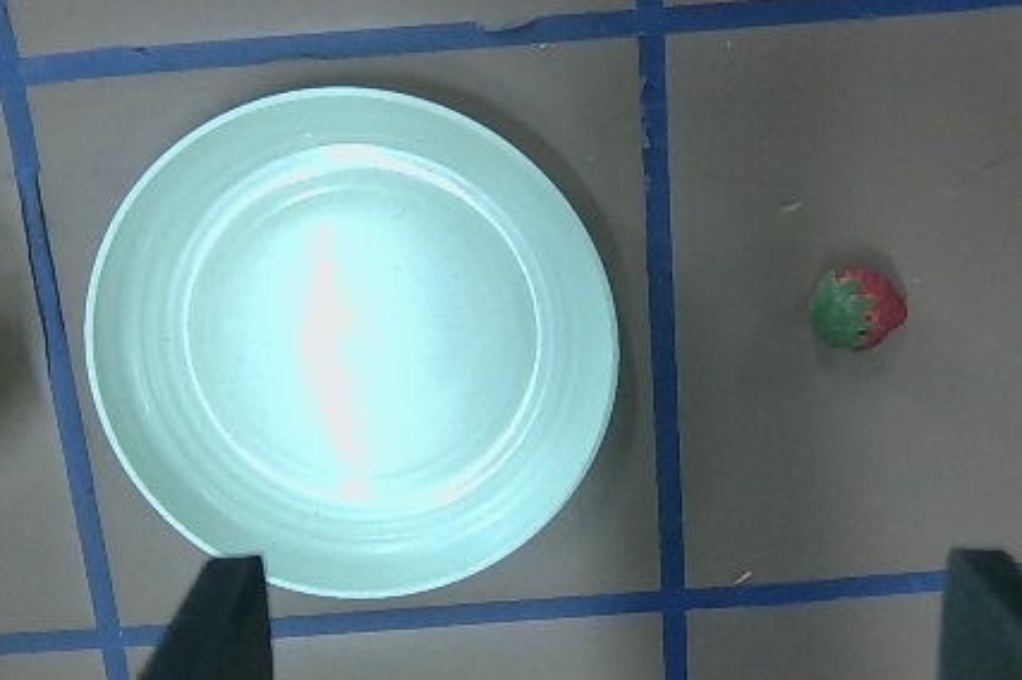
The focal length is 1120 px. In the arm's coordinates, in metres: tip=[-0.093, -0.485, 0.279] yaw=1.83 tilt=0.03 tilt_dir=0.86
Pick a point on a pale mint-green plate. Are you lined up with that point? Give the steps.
Pale mint-green plate: at (353, 322)
Spot straight below the gripper: (558, 248)
Offset right in the image ≈ -0.079 m
Offset up in the image ≈ -0.030 m
Image right, in the arm's axes = (cos(yaw), sin(yaw)) = (cos(1.83), sin(1.83)) = (-0.256, 0.967)
Image up, in the arm's axes = (-sin(yaw), cos(yaw)) = (-0.967, -0.256)
Move = offset right × image right + offset up × image up = -0.079 × (-0.256, 0.967) + (-0.030) × (-0.967, -0.256) = (0.049, -0.069) m
Target = tip + move = (-0.093, -0.485) + (0.049, -0.069) = (-0.044, -0.554) m
Length of the move = √(0.049² + (-0.069)²) = 0.085 m
Lined up (within 0.02 m)? 0.085 ≥ 0.02, so no
